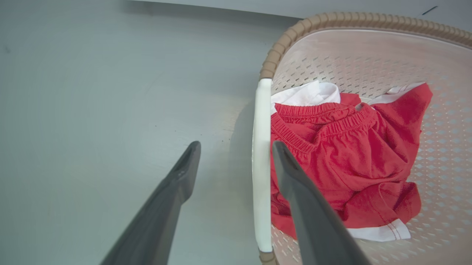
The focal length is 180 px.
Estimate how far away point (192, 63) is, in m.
0.27
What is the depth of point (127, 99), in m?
0.26
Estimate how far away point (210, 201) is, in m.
0.26
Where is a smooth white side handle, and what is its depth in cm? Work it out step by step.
Location: (261, 129)
Edge pixels: (261, 79), (261, 251)
Apparent size = 251 - 79 = 172 px
Actual size ~ 11.7 cm
Depth = focal length * actual size / apparent size = 180 * 11.7 / 172 = 12.2 cm
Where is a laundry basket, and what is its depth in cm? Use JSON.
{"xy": [371, 52], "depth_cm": 17.9}
